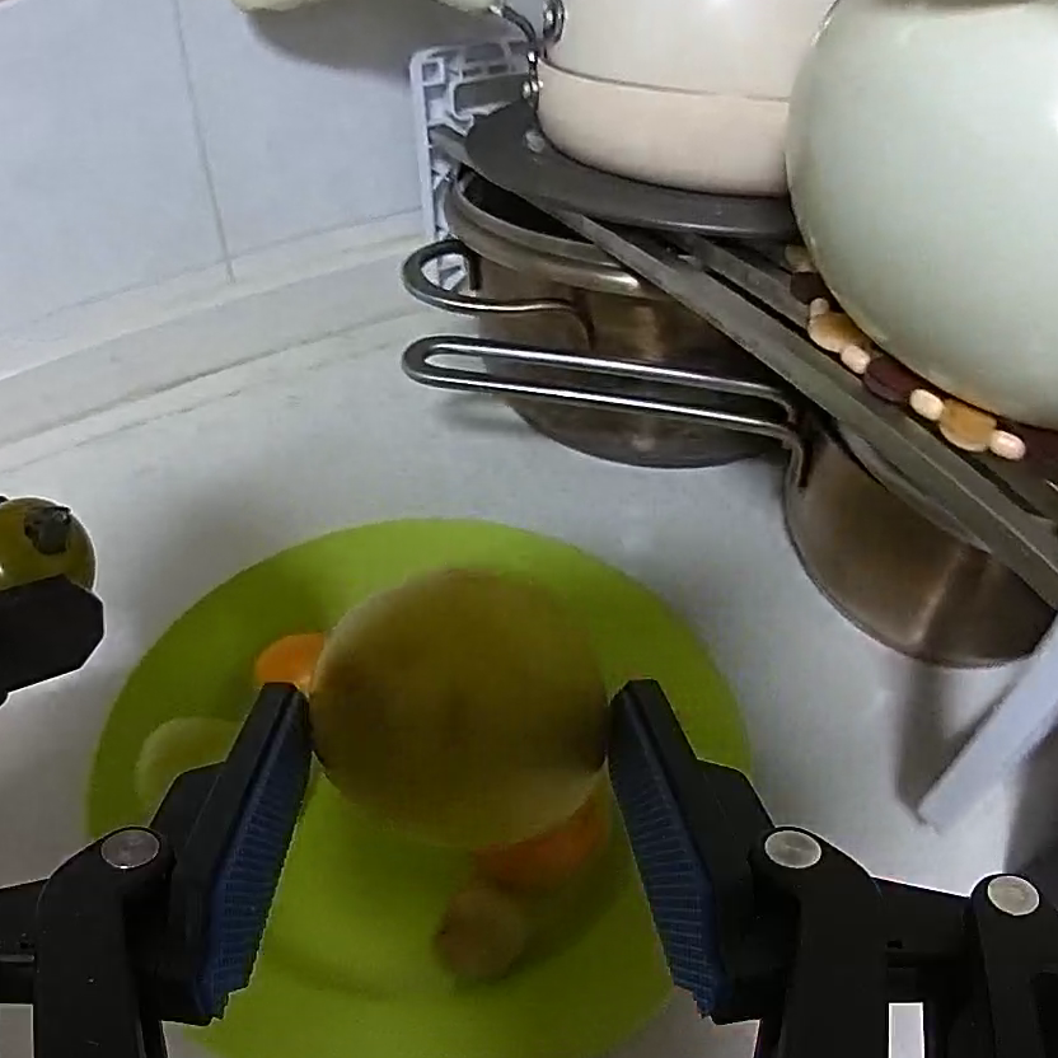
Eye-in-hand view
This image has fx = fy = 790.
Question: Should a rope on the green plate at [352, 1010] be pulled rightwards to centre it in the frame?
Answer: Yes.

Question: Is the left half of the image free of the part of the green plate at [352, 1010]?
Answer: No.

